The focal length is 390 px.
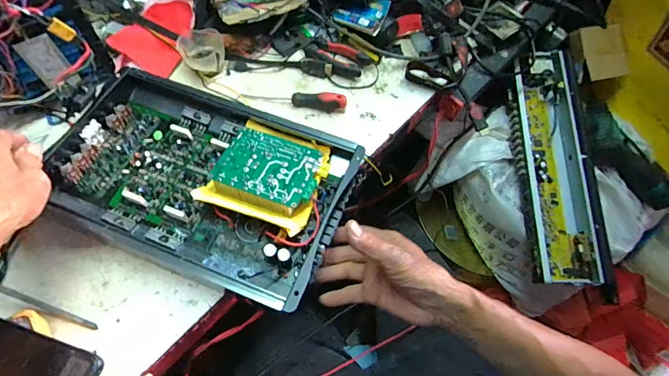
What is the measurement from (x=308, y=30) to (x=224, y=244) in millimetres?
386

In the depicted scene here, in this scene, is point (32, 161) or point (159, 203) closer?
point (32, 161)

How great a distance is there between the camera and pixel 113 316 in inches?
16.75

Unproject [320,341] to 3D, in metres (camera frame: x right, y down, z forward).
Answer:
(-0.021, 0.242, 0.613)

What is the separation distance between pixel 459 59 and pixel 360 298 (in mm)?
371

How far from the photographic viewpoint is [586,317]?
81.7 cm

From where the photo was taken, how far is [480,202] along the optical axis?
0.687 meters

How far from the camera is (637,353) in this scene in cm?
98.5

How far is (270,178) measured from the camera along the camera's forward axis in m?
0.452

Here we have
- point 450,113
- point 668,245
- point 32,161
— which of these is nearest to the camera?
point 32,161

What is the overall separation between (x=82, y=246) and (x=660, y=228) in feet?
3.896

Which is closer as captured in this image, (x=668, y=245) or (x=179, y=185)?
(x=179, y=185)

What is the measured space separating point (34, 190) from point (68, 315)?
145 millimetres

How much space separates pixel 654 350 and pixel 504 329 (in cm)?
89.8

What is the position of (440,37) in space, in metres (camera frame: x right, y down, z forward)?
(0.161, -0.229, 0.589)

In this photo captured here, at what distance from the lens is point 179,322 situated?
16.69 inches

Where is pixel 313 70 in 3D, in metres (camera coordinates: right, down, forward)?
(-0.032, -0.178, 0.594)

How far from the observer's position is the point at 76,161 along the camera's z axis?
1.577 ft

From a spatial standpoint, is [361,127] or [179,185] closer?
[179,185]

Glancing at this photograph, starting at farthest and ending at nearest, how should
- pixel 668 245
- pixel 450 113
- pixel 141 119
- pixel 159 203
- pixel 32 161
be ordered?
1. pixel 668 245
2. pixel 450 113
3. pixel 141 119
4. pixel 159 203
5. pixel 32 161

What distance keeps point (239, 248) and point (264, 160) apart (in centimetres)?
10.7

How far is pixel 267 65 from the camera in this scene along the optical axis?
601 mm

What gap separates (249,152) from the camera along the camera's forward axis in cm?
47.5
